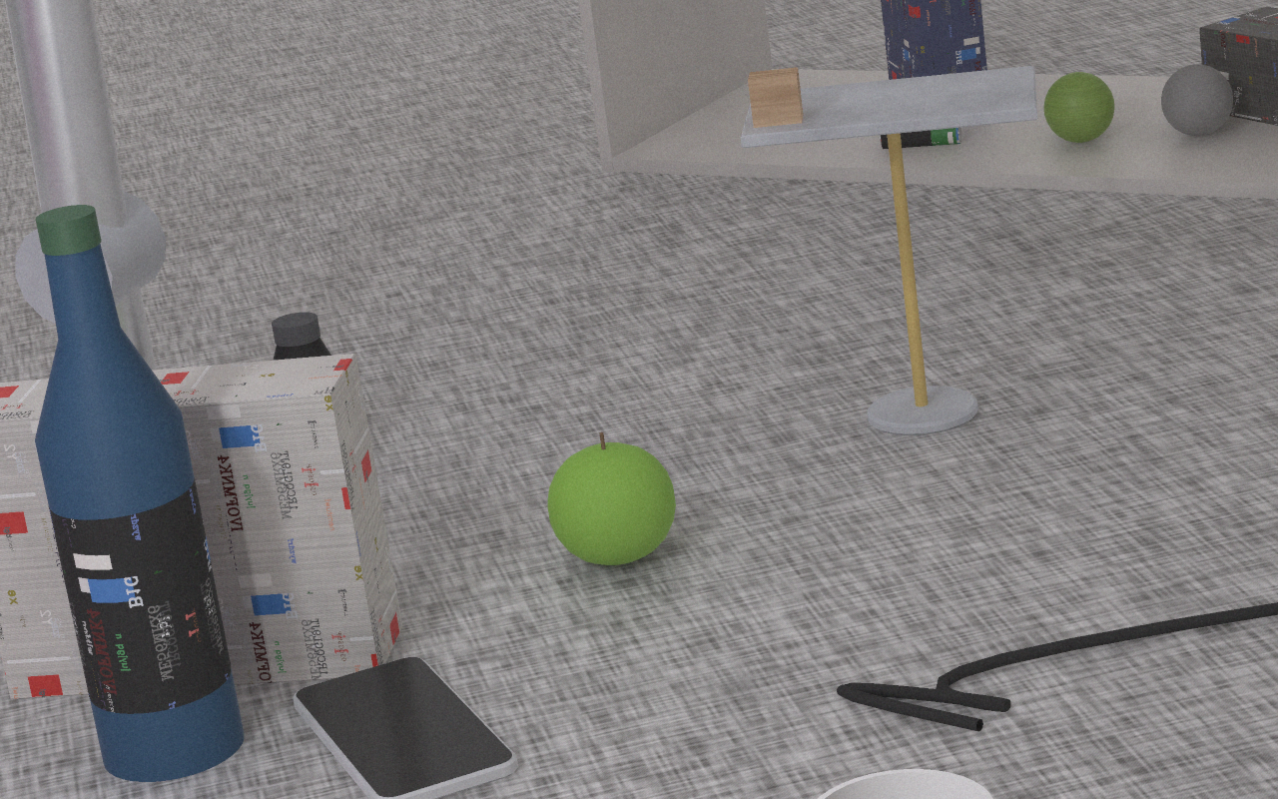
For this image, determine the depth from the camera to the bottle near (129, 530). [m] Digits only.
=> 1.53
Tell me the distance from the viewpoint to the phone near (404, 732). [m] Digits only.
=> 1.57
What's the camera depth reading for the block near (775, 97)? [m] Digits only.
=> 1.83
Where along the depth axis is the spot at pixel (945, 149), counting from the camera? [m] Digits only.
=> 2.46
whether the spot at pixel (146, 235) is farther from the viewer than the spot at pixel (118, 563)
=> Yes.
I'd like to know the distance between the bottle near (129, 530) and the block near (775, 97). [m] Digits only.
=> 0.52
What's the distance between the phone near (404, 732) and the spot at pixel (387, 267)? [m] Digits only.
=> 0.87
